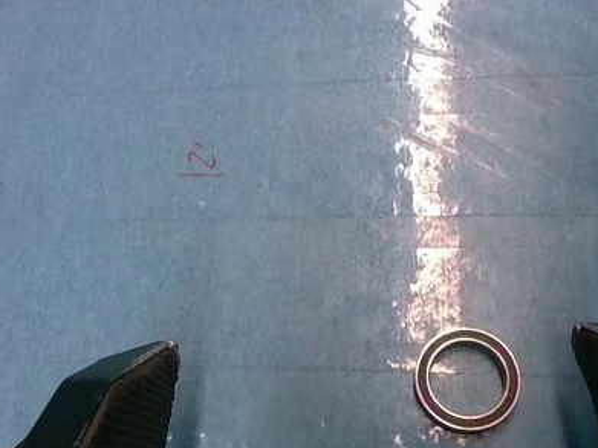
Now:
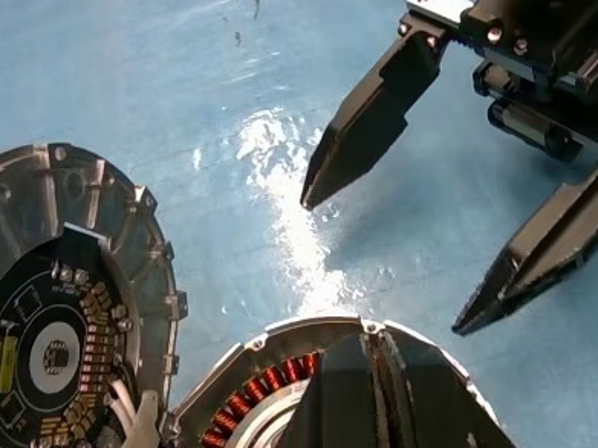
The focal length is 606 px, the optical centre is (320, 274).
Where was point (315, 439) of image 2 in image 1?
on the gripper
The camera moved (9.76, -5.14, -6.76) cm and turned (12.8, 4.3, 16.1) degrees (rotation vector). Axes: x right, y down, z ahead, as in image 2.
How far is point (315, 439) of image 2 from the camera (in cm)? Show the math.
In image 1: it moves with the camera, so can't triangulate
Depth ≈ 7.3 cm
